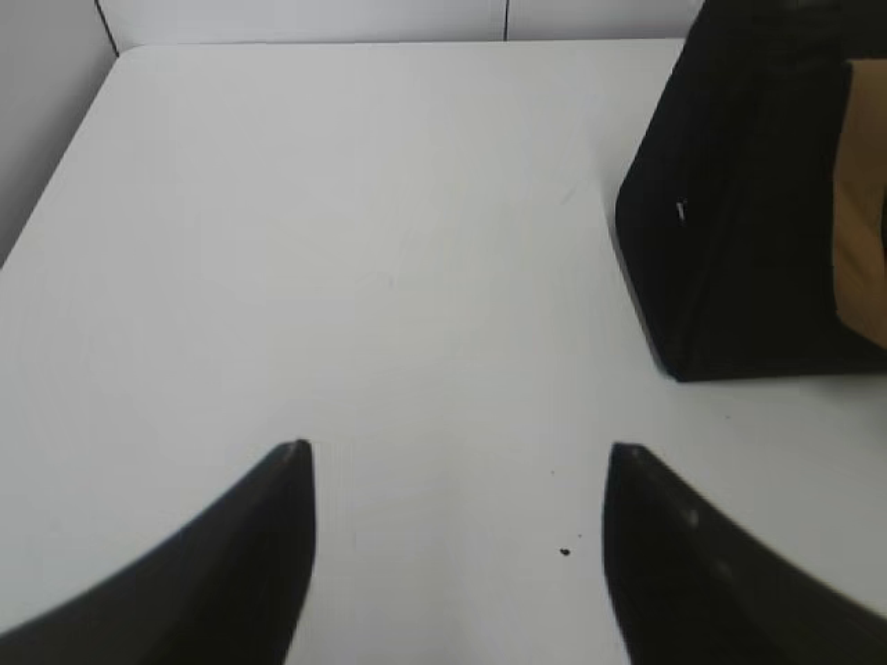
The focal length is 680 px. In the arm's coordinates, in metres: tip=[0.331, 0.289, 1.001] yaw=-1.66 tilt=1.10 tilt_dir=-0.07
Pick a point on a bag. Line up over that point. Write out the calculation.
Bag: pixel (749, 208)
Spot straight below the gripper: below the image
Error right in the image ≈ 0.136 m
Error up in the image ≈ 0.195 m
Image right, in the arm's axes = (cos(yaw), sin(yaw)) = (cos(-1.66), sin(-1.66)) = (-0.089, -0.996)
Image up, in the arm's axes = (-sin(yaw), cos(yaw)) = (0.996, -0.089)
Move = error right · image right + error up · image up = 0.136 · (-0.089, -0.996) + 0.195 · (0.996, -0.089) = (0.182, -0.153) m
New position = tip + move = (0.331, 0.289) + (0.182, -0.153) = (0.513, 0.136) m
Length of the move = √(0.182² + (-0.153)²) = 0.238 m
Lined up before moving (within 0.02 m)? 0.238 ≥ 0.02, so no
